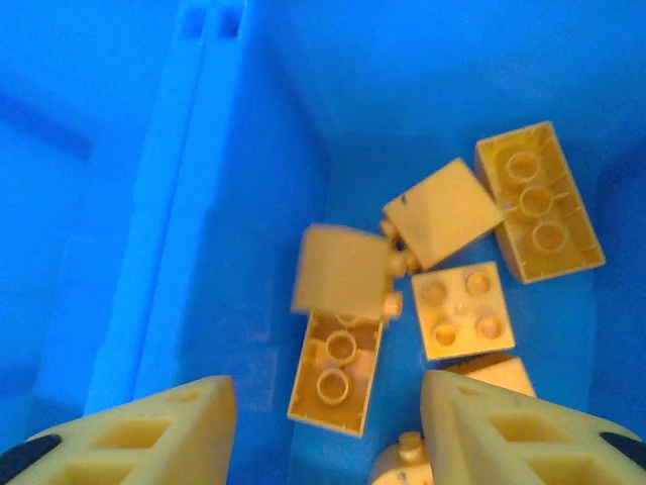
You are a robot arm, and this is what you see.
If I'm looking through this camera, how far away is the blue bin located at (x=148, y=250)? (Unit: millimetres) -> 97 millimetres.
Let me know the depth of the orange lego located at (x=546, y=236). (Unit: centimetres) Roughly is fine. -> 16 centimetres.
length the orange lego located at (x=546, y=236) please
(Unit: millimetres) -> 62 millimetres.
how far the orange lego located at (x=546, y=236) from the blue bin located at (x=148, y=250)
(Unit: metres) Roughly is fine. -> 0.15 metres.
